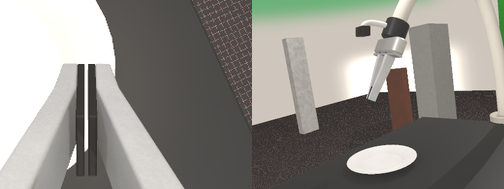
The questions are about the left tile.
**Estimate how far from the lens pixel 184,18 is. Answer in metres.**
roughly 0.315 metres

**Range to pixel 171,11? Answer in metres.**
roughly 0.314 metres

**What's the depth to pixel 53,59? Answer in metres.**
roughly 0.298 metres

